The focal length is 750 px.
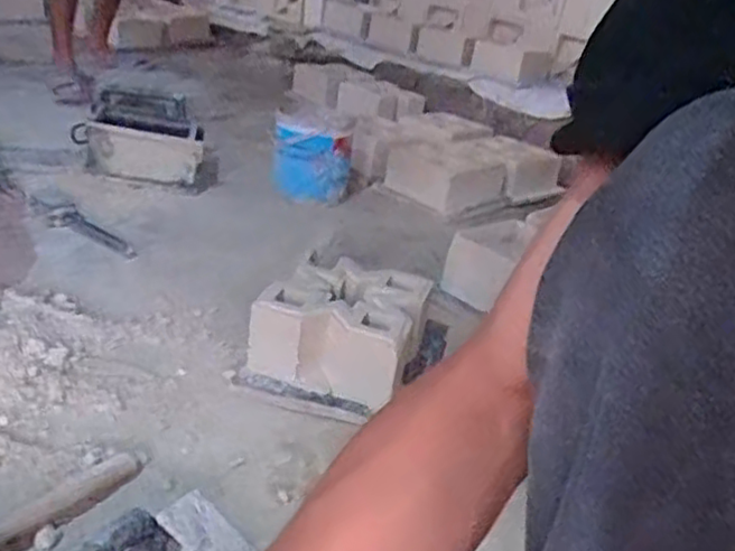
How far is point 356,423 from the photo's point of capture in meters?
0.973

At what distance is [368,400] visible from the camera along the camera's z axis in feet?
3.260

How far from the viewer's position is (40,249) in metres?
1.263

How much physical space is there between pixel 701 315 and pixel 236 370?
855mm

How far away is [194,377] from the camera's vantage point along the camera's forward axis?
3.283 feet

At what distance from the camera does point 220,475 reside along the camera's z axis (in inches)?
33.52

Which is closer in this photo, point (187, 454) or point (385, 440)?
point (385, 440)

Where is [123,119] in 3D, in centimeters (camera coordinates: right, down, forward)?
(-55.3, -35.5, 170.9)

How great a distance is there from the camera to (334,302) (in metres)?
1.027

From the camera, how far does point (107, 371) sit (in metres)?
0.966

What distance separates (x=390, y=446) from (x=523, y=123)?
249.1cm

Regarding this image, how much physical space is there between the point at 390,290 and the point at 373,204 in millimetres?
713

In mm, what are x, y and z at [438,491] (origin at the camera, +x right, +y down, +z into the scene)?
(33, 99, 346)

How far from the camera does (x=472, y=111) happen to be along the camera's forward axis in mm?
2747

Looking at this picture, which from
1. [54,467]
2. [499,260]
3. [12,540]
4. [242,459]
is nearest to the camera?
[12,540]

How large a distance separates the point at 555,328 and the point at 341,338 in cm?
69.1

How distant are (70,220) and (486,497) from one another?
1181mm

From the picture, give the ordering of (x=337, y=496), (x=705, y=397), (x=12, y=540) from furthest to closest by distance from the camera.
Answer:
1. (x=12, y=540)
2. (x=337, y=496)
3. (x=705, y=397)

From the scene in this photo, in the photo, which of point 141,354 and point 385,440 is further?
point 141,354

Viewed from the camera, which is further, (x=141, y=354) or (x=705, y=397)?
(x=141, y=354)

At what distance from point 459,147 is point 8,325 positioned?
4.550 feet

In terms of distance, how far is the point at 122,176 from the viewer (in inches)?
62.23

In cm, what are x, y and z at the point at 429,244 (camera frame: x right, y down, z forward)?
(13.1, -6.5, 158.2)
